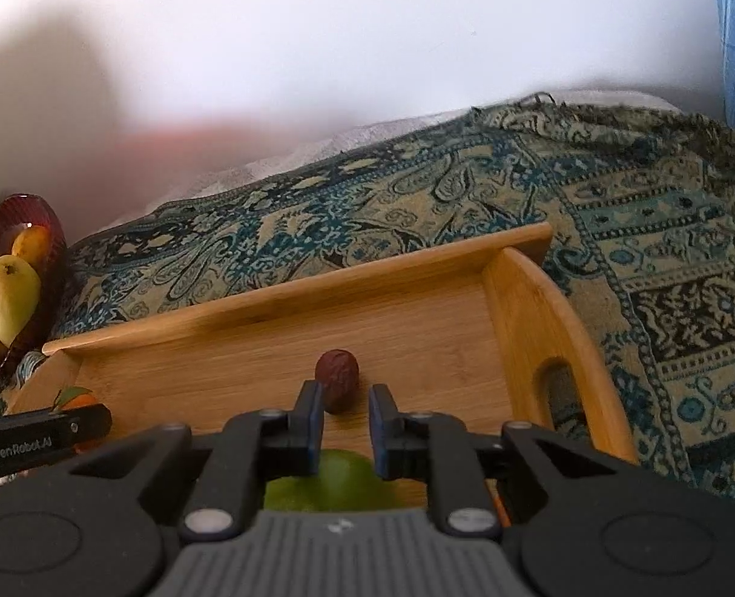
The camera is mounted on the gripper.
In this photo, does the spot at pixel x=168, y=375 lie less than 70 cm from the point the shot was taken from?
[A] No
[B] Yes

[B] Yes

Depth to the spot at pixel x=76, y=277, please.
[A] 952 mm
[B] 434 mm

[B] 434 mm

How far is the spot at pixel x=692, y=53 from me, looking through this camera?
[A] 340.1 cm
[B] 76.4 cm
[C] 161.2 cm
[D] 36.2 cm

[D] 36.2 cm

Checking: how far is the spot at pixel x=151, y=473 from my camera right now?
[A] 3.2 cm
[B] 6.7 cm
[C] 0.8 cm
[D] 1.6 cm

[B] 6.7 cm

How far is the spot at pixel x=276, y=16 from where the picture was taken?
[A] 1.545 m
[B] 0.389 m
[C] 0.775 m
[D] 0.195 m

[B] 0.389 m

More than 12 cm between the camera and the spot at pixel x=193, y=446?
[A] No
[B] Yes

[A] No

